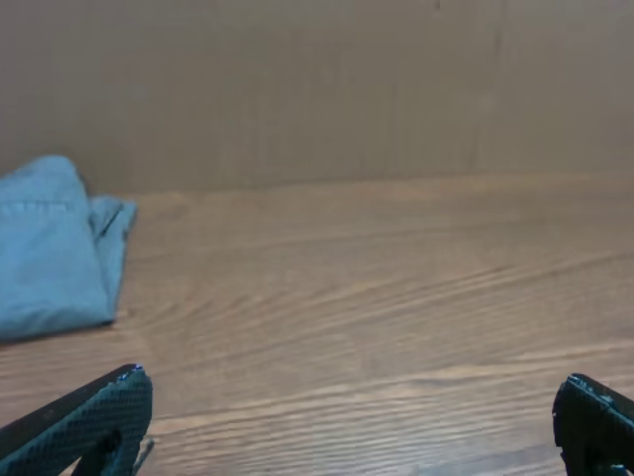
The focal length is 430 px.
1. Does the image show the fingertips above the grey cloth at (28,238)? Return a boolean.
False.
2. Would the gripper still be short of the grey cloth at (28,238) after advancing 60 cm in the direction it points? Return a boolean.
False
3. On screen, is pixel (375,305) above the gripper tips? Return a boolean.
True.
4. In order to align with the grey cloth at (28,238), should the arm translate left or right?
Left.
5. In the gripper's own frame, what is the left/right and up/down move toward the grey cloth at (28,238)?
Left by 29.8 cm / down by 9.7 cm.
